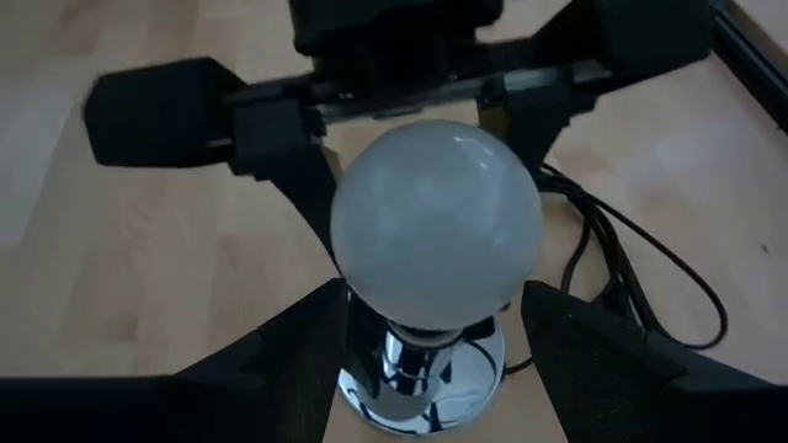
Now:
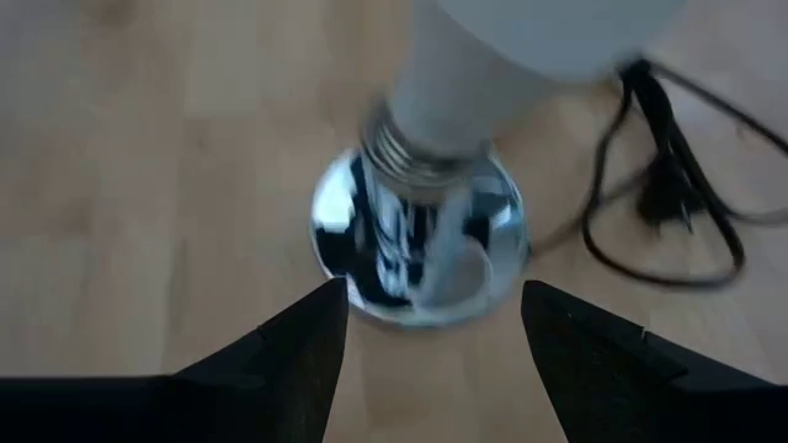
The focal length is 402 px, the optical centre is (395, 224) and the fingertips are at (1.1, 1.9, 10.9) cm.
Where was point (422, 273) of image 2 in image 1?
[415, 388]
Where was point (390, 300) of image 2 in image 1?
[390, 411]
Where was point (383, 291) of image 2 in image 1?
[384, 404]
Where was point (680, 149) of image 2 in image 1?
[627, 277]
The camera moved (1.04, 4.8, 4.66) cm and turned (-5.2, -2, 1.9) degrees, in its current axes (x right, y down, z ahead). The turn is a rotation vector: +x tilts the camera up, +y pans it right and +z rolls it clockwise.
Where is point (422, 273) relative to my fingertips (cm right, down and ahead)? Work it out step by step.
Match in image 1: (415, 388)
Lens distortion: small
Corrected for the turn = (415, 388) rotated by (5.2, 2, -1.9) degrees = (433, 346)
Parallax in y = 346 - 273 = 73 px
Pixels from centre = 346 - 224 = 122 px
Depth = (focal length · move down - pixels from centre · move ahead) / parallax = (402 · 4.8 - 122 · 4.66) / 73 = (1929.6 - 568.52) / 73 = 1361.08 / 73 = 18.6 cm
Right of the camera = (x - centre x) · depth / focal length = (422 - 395) · 18.6 / 402 = 1.2 cm
Down from the camera = (y - centre y) · depth / focal length = (273 - 224) · 18.6 / 402 = 2.3 cm
From the fingertips = (right, down, depth) - fingertips = (1.2, 2.3, 18.6) - (1.1, 1.9, 10.9) = (0.1, 0.4, 7.7) cm
Would the fingertips close on that exact spot? no
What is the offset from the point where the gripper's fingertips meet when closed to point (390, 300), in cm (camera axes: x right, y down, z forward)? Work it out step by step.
Match in image 1: (390, 411)
Lens distortion: small
Corrected for the turn = (390, 411) rotated by (5.2, 2, -1.9) degrees = (409, 368)
Parallax in y = 368 - 300 = 68 px
Pixels from centre = 368 - 224 = 144 px
Depth = (focal length · move down - pixels from centre · move ahead) / parallax = (402 · 4.8 - 144 · 4.66) / 68 = (1929.6 - 671.04) / 68 = 1258.56 / 68 = 18.5 cm
Right of the camera = (x - centre x) · depth / focal length = (390 - 395) · 18.5 / 402 = -0.2 cm
Down from the camera = (y - centre y) · depth / focal length = (300 - 224) · 18.5 / 402 = 3.5 cm
From the fingertips = (right, down, depth) - fingertips = (-0.2, 3.5, 18.5) - (1.1, 1.9, 10.9) = (-1.3, 1.6, 7.6) cm
Would the fingertips close on that exact spot? no
